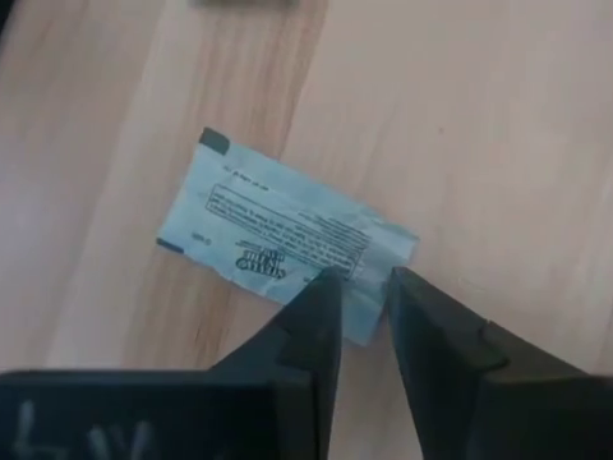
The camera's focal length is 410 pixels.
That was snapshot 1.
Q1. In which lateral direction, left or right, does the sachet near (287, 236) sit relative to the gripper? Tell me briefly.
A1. Hmm, left.

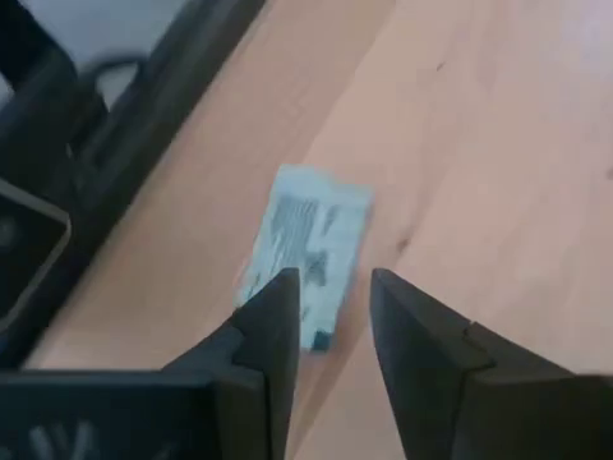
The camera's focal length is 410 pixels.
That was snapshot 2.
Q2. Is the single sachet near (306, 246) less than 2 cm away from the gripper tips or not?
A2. no

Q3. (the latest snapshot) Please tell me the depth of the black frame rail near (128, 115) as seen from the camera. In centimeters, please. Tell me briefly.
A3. Close to 16.0 cm.

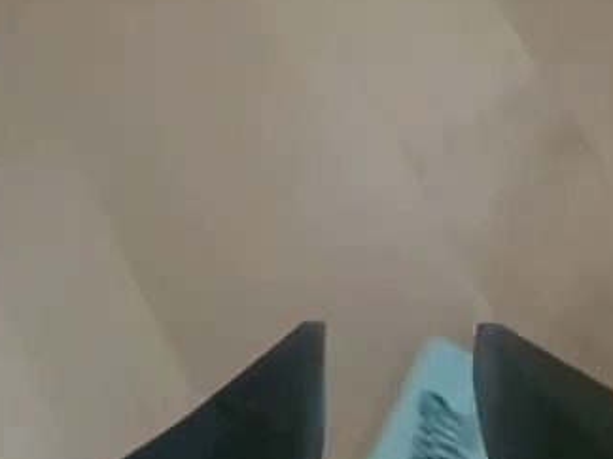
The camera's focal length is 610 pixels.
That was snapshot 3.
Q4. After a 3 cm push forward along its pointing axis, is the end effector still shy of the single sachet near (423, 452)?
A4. yes

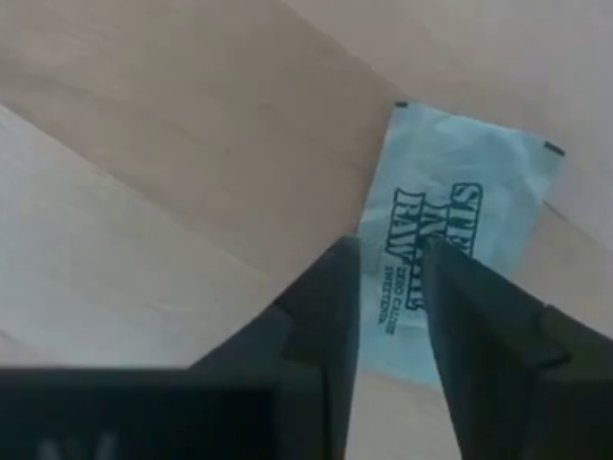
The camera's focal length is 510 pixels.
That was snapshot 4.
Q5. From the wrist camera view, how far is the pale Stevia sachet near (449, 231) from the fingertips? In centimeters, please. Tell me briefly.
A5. That's about 1.4 cm.

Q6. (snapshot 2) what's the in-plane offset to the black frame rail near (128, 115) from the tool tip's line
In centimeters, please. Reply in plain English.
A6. 7.5 cm to the left and 4.1 cm up in the gripper's frame.

